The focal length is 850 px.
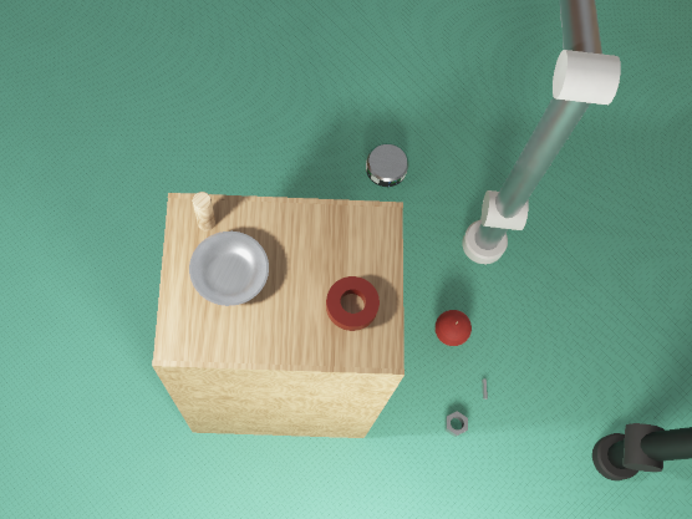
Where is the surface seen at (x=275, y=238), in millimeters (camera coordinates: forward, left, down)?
(1110, 92, -28)

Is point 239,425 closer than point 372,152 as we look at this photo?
Yes

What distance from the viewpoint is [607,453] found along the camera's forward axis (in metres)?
1.54

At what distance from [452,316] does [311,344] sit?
0.57 metres

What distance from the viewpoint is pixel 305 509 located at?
150.0 centimetres

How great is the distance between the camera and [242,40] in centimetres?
182.9

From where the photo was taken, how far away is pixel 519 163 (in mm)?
1366

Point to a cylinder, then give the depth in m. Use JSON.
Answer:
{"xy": [204, 210], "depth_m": 1.046}

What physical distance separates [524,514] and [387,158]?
0.73 metres

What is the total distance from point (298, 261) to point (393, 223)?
0.14 metres

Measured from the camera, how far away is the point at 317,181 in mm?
1726

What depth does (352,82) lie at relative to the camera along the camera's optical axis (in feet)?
5.95

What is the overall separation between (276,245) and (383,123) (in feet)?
2.45

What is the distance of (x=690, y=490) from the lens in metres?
1.56

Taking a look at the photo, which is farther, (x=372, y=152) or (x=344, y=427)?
(x=372, y=152)

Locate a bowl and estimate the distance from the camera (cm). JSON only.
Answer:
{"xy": [229, 268], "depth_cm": 108.6}

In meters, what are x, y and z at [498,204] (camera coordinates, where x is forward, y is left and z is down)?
(1.498, -0.266, -0.096)

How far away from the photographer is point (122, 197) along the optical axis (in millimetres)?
1682
